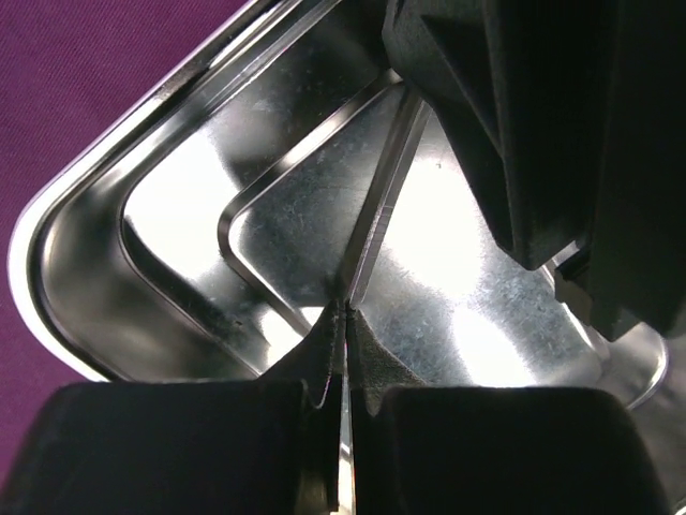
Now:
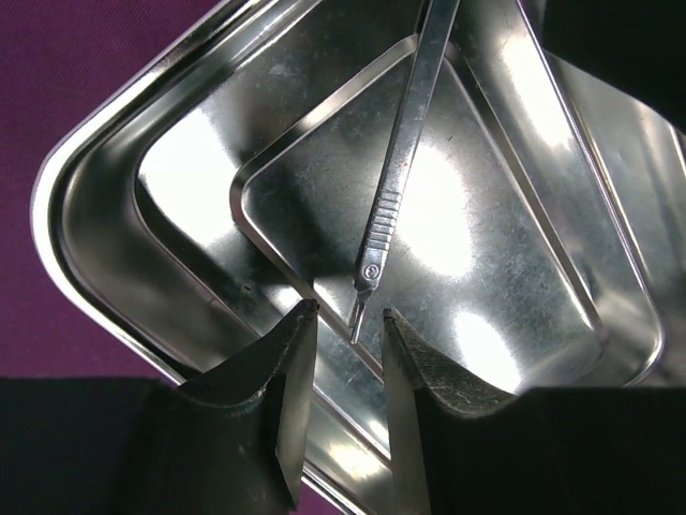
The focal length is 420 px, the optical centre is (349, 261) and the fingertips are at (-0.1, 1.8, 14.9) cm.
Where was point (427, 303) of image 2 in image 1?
[422, 331]
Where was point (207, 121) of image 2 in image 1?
[193, 157]
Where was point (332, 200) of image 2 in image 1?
[322, 232]
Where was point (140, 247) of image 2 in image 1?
[129, 289]
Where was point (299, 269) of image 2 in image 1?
[291, 302]
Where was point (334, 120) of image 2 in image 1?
[320, 153]
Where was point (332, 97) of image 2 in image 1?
[317, 130]
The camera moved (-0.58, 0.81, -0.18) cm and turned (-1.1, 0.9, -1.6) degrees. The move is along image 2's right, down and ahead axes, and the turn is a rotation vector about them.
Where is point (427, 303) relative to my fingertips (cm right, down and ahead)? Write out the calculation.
Same point in image 1: (422, 331)
Lens distortion: small
Corrected for the turn = (422, 331) rotated by (1.1, -0.9, 1.6) degrees = (413, 324)
Parallax in y = 324 - 303 = 21 px
Pixels from centre = 324 - 261 = 63 px
Depth = (focal length * move down - pixels from centre * move ahead) / parallax = (420 * 0.81 - 63 * (-0.18)) / 21 = (340.2 - (-11.34)) / 21 = 351.54 / 21 = 16.7 cm
Right of the camera = (x - centre x) * depth / focal length = (427 - 349) * 16.7 / 420 = 3.1 cm
Down from the camera = (y - centre y) * depth / focal length = (303 - 261) * 16.7 / 420 = 1.7 cm
Offset = (right, down, depth) - fingertips = (3.1, 1.7, 16.7) - (-0.1, 1.8, 14.9) = (3.2, -0.1, 1.8) cm
If I closed now, would that point be between the fingertips? maybe
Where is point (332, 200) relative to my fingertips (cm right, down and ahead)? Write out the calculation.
Same point in image 1: (322, 232)
Lens distortion: small
Corrected for the turn = (322, 232) rotated by (1.1, -0.9, 1.6) degrees = (316, 223)
Parallax in y = 223 - 200 = 23 px
Pixels from centre = 223 - 261 = -38 px
Depth = (focal length * move down - pixels from centre * move ahead) / parallax = (420 * 0.81 - (-38) * (-0.18)) / 23 = (340.2 - 6.84) / 23 = 333.36 / 23 = 14.5 cm
Right of the camera = (x - centre x) * depth / focal length = (332 - 349) * 14.5 / 420 = -0.6 cm
Down from the camera = (y - centre y) * depth / focal length = (200 - 261) * 14.5 / 420 = -2.1 cm
Offset = (right, down, depth) - fingertips = (-0.6, -2.1, 14.5) - (-0.1, 1.8, 14.9) = (-0.5, -3.9, -0.4) cm
If I closed now, would that point be between the fingertips? no
